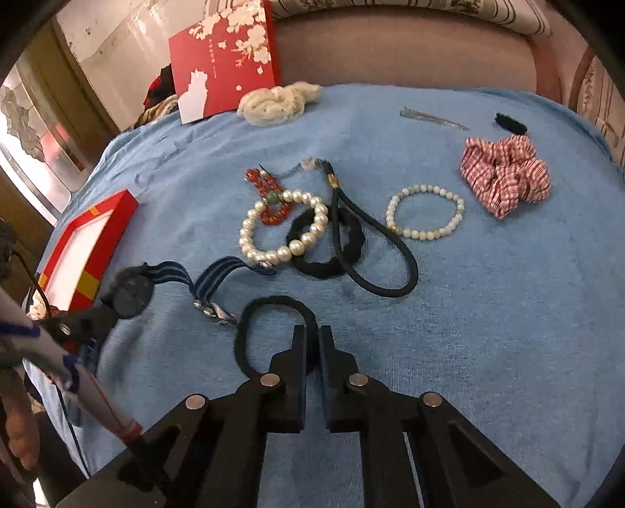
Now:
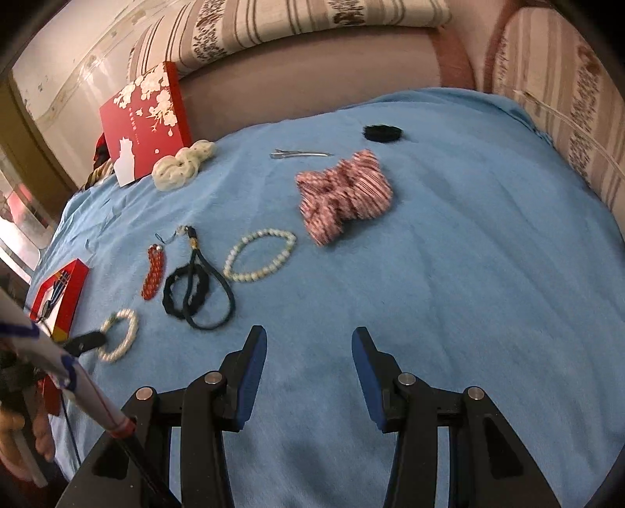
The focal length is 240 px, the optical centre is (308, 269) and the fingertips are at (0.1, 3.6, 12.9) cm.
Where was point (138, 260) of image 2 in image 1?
[225, 194]
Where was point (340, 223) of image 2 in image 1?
[518, 199]
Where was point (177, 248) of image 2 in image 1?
[301, 186]
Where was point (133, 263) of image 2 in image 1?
[217, 198]
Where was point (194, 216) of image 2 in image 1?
[325, 150]
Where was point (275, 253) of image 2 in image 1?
[446, 214]
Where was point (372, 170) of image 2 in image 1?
[532, 157]
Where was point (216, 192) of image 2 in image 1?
[349, 131]
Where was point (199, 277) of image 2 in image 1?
[347, 224]
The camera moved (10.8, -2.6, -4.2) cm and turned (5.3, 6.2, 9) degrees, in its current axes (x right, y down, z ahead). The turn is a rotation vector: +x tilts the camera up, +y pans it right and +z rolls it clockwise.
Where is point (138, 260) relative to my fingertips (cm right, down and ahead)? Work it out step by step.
In image 1: (225, 194)
Lens distortion: too large to triangulate
Estimated depth ~ 25.2 cm
Right of the camera ~ -22.0 cm
Down from the camera ~ -1.1 cm
From the fingertips = (right, down, depth) - fingertips = (-22.0, -1.1, 25.2) - (0.1, 3.6, 12.9) = (-22.1, -4.7, 12.3) cm
Between the fingers? no
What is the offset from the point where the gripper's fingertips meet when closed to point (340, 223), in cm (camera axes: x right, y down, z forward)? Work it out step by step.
In image 1: (518, 199)
Lens distortion: too large to triangulate
Estimated depth ~ 18.8 cm
Right of the camera = (x - centre x) * depth / focal length = (340 - 308) * 18.8 / 240 = 2.5 cm
Down from the camera = (y - centre y) * depth / focal length = (223 - 269) * 18.8 / 240 = -3.6 cm
From the fingertips = (right, down, depth) - fingertips = (2.5, -3.6, 18.8) - (0.1, 3.6, 12.9) = (2.4, -7.2, 5.9) cm
Between the fingers? no
